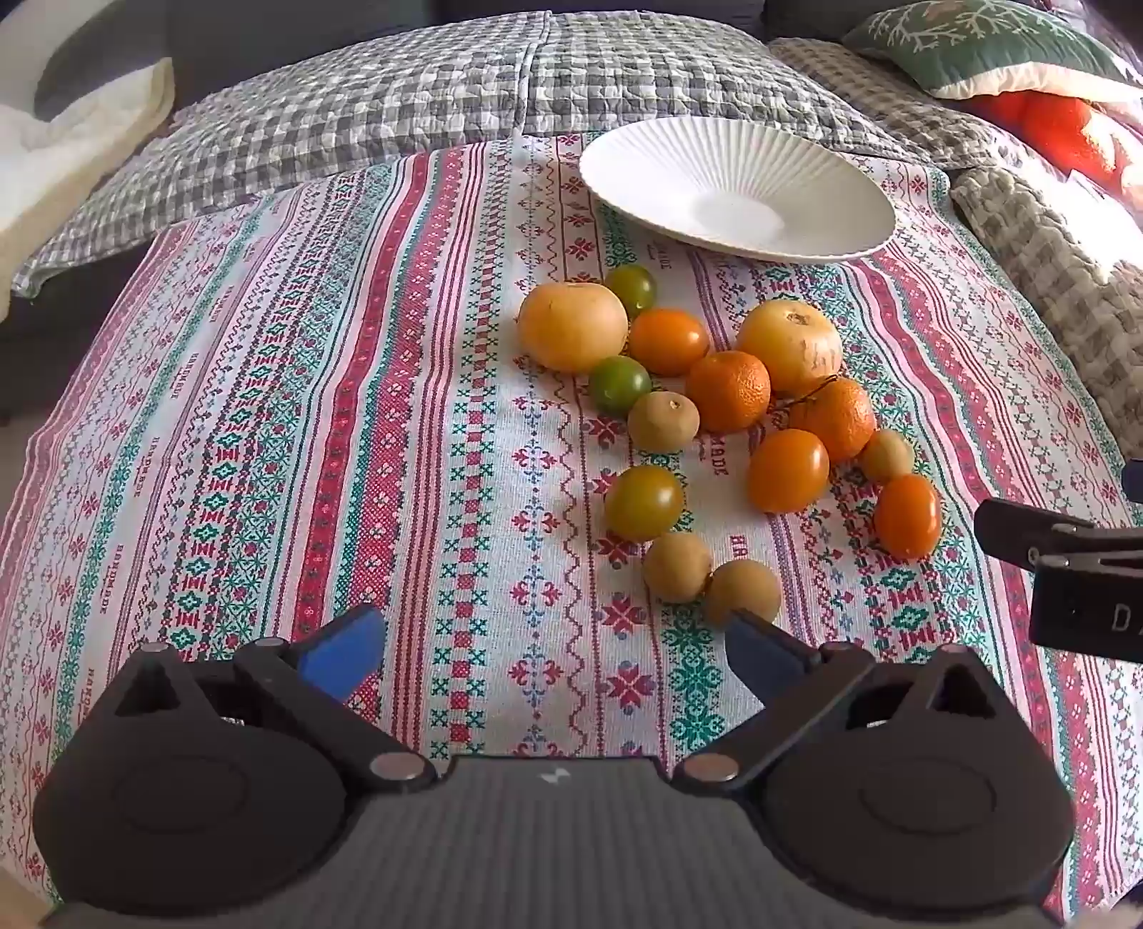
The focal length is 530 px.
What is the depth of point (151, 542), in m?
0.22
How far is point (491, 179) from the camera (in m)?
0.36
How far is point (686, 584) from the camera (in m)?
0.18
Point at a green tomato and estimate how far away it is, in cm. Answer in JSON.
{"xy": [616, 381], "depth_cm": 22.6}
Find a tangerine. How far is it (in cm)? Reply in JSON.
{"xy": [728, 385], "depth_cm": 20.7}
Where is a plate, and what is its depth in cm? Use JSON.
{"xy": [744, 189], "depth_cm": 32.9}
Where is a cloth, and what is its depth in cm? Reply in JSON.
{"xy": [307, 417], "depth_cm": 24.7}
